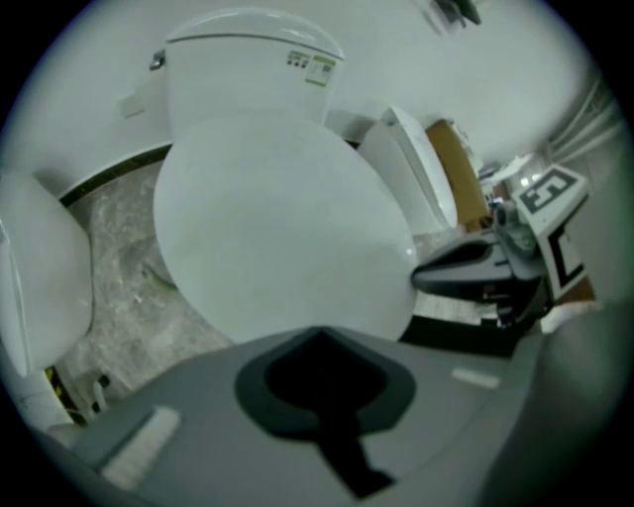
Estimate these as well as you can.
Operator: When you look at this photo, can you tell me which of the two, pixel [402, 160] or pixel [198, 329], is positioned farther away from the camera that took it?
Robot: pixel [402, 160]
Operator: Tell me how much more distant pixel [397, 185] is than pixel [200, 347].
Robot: 183 mm
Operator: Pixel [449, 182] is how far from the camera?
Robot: 871 mm
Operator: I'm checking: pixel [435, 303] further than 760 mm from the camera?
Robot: yes
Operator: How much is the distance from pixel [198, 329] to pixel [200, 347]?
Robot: 83 mm
